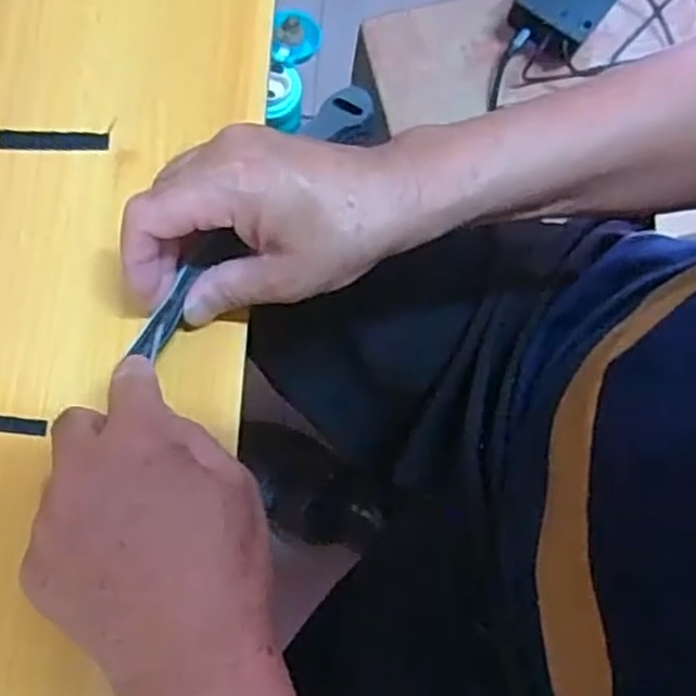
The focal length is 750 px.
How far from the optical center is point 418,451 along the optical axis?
49.7cm

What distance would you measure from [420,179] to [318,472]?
1.806ft

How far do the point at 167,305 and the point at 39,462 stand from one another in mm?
101

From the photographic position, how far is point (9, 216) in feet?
1.264

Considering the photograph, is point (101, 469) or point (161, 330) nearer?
point (101, 469)

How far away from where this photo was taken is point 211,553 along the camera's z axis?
257mm

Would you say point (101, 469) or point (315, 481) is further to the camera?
point (315, 481)

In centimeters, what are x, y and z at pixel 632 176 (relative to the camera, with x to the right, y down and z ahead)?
(12.5, -7.7, 36.6)

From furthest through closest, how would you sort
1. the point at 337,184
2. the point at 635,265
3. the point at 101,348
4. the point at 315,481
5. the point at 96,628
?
the point at 315,481 > the point at 635,265 > the point at 101,348 > the point at 337,184 > the point at 96,628

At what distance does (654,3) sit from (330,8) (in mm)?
444

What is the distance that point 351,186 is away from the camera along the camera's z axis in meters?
0.332

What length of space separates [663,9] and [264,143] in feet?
1.902

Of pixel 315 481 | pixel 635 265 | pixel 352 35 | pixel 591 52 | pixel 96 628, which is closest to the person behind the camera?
pixel 96 628

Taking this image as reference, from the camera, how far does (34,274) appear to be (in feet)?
1.240

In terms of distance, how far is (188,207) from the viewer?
0.319m

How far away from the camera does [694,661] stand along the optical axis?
0.971 ft

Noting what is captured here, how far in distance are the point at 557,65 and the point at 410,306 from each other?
358 mm

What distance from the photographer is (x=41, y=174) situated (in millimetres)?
394

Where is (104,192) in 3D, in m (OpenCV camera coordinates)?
(-0.131, -0.082, 0.392)

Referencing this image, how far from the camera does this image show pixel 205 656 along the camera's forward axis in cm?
24.3

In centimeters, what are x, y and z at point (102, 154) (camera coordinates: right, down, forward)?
(-13.4, -10.4, 39.7)

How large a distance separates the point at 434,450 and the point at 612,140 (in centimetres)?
21.7
